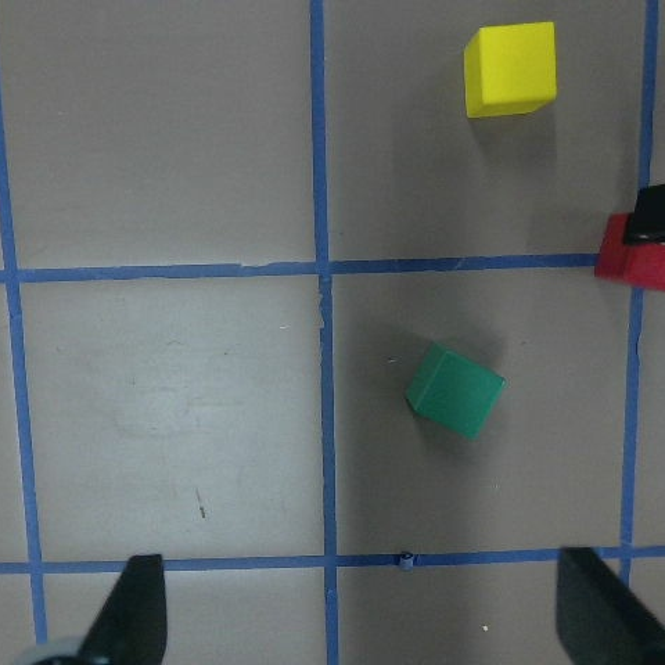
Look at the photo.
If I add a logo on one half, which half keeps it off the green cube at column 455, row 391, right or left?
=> left
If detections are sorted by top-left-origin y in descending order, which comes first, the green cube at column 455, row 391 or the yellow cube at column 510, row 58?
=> the green cube
